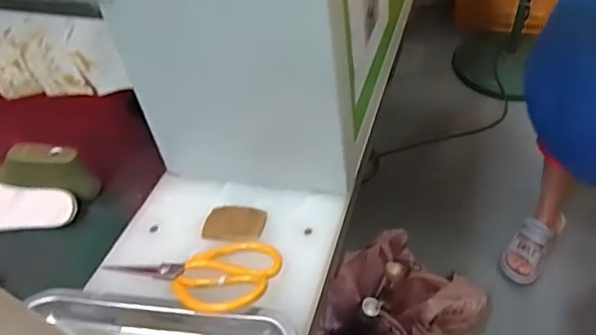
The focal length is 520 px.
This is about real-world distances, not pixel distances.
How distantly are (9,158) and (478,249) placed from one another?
123.4cm

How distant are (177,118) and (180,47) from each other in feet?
0.326

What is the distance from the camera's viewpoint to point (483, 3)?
82.99 inches

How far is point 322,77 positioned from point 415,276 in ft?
2.374

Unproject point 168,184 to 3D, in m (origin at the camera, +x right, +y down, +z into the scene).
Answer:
(-0.156, 0.017, 0.735)

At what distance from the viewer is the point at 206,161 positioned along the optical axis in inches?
28.09

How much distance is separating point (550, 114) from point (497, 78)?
3.143 ft

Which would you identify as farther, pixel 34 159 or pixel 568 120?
pixel 568 120

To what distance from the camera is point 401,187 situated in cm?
170.2

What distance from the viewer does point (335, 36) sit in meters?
0.519

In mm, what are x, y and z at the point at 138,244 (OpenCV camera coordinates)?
(-172, 83, 676)

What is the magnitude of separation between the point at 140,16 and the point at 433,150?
1285mm

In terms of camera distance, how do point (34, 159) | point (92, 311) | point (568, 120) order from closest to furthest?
point (92, 311) < point (34, 159) < point (568, 120)

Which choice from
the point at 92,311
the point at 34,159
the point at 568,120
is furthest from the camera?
the point at 568,120

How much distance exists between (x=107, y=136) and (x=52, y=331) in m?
0.659

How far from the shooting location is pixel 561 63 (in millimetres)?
948

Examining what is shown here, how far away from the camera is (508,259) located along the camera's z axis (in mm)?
1379

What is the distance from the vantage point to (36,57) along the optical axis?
0.677 m

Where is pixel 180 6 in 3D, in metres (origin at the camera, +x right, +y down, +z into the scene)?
(-0.120, -0.175, 0.585)

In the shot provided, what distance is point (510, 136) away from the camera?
1.671 metres

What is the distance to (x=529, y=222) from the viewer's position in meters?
1.397

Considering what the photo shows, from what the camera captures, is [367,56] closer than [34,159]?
Yes
